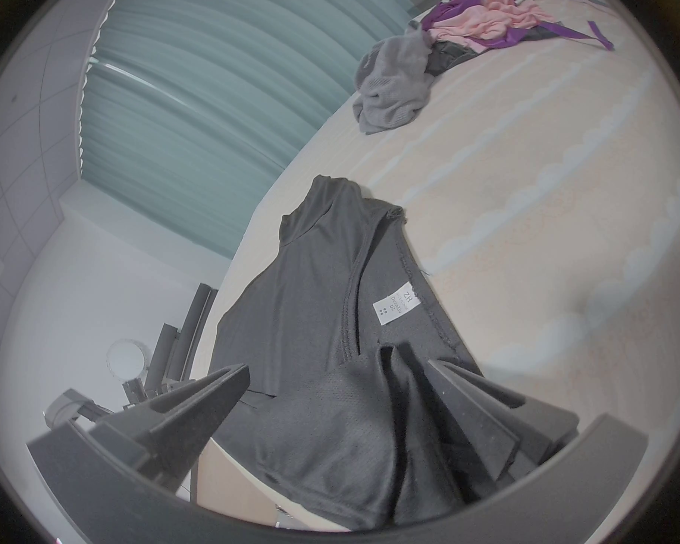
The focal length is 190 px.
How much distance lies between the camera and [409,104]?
21.0 centimetres

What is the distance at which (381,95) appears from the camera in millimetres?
208

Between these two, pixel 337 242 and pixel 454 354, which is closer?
pixel 454 354

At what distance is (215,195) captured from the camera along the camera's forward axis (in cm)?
166.7

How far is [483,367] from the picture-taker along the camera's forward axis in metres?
0.078

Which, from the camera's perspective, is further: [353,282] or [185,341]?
[185,341]

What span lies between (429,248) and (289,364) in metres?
0.173

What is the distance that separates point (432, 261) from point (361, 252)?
63 mm

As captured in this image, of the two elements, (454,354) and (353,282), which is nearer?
(454,354)

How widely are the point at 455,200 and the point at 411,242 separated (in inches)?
1.90

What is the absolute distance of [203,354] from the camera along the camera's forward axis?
0.608 metres

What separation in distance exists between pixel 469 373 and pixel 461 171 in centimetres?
15.1

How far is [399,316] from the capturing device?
0.124 metres

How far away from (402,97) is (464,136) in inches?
5.06

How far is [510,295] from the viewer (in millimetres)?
81

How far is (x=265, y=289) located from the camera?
333mm

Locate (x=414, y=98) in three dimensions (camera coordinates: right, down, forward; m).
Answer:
(0.108, -0.246, 0.208)

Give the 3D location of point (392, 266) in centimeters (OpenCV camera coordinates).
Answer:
(4.0, -0.4, 14.5)

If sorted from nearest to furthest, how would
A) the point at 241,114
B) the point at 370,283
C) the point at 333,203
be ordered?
the point at 370,283 < the point at 333,203 < the point at 241,114

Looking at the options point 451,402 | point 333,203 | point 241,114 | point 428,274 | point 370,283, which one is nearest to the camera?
point 451,402

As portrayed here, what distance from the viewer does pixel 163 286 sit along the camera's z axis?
1.723m

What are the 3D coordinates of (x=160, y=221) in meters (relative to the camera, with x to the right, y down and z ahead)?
(-2.208, -0.620, 1.778)

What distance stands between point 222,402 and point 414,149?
272 mm
